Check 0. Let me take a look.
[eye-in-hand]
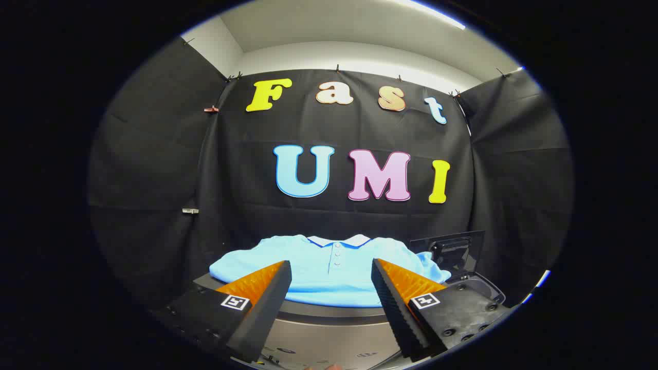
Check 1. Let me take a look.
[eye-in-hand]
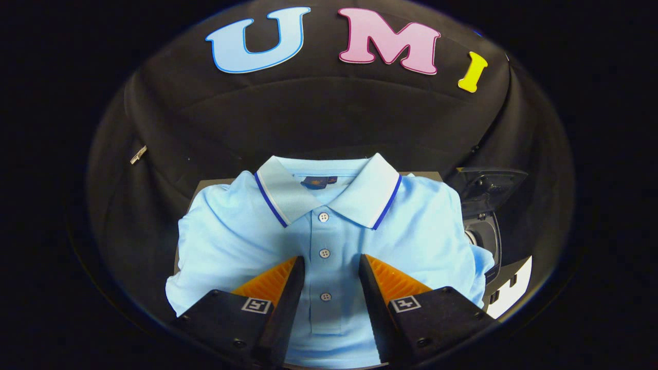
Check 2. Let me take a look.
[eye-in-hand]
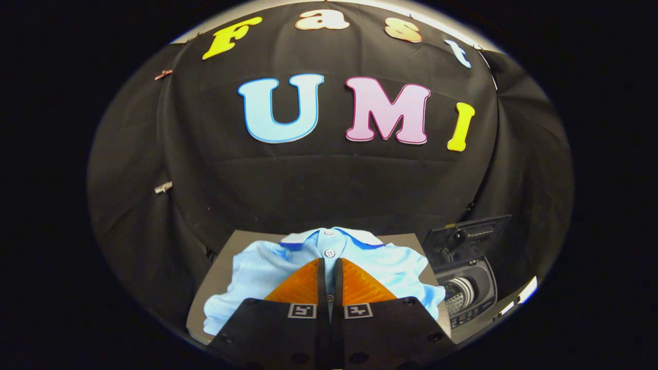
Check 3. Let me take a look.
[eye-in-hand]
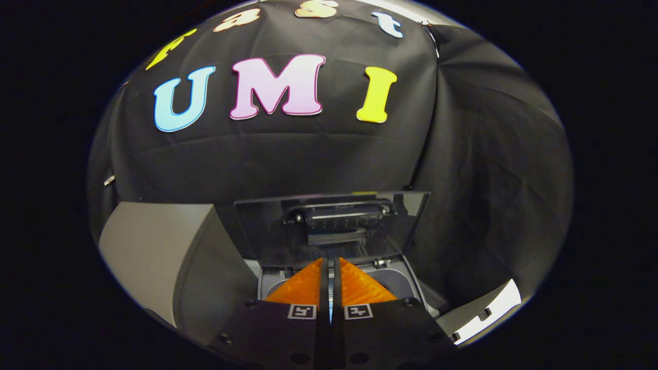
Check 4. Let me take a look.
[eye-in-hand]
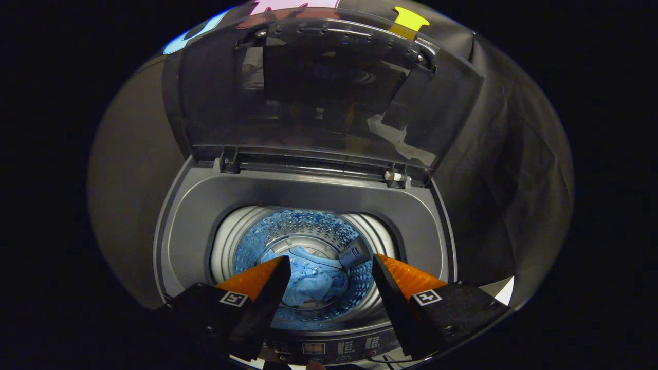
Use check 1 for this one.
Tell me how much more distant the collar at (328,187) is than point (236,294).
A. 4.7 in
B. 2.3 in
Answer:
A.
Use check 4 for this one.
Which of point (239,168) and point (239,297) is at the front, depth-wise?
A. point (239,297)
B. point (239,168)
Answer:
A.
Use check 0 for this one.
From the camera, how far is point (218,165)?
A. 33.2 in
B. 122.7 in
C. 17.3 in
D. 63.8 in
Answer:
A.
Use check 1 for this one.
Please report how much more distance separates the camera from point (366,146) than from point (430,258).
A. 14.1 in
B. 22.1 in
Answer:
B.
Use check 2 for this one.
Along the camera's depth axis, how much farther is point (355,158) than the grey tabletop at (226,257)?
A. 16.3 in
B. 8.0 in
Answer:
A.
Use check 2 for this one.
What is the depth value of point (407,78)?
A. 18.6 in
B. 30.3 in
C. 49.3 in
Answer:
A.
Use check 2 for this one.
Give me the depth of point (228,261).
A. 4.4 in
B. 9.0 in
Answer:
B.
